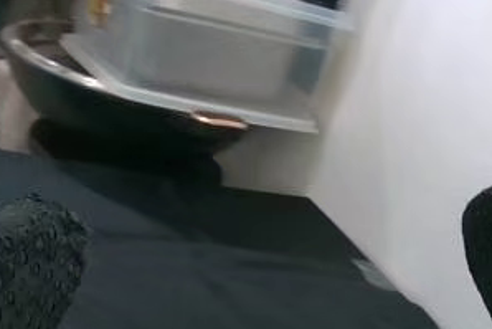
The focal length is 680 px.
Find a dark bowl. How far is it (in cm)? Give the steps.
Position in the image: (38, 66)
Edges: (3, 48), (208, 156)
Apparent size = √((208 − 3)² + (156 − 48)²) = 232 px
Real size ≈ 27.7 cm
Depth = focal length × real size ÷ apparent size = 680 × 27.7 ÷ 232 = 81.2 cm
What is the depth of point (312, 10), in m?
0.748
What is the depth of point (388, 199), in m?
0.742
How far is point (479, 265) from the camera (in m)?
0.100
